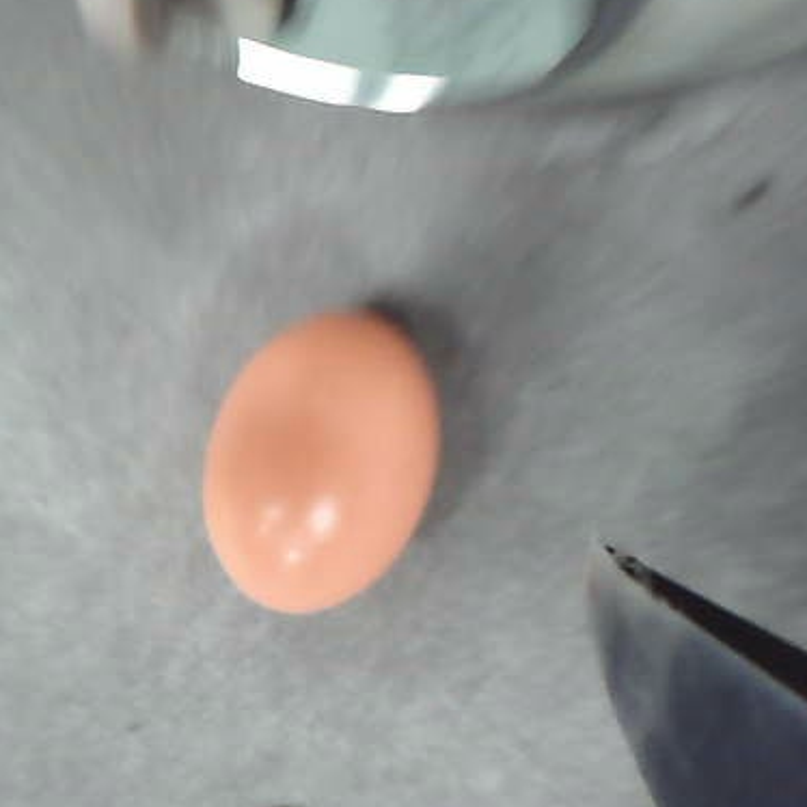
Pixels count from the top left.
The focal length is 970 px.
- How far ahead, along the approach direction, is the brown egg from the gripper fingers?
[A] 16.5 cm
[B] 4.4 cm
[C] 8.5 cm
- B
- What is the lateral distance, with direction, from the gripper tips to the brown egg? (in centimetres)
- right 1.0 cm
